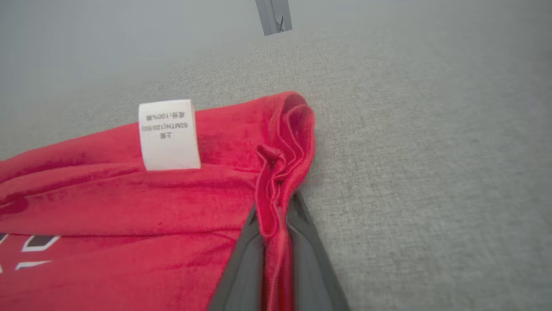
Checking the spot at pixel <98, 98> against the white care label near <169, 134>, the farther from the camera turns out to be the spot at pixel <98, 98>.
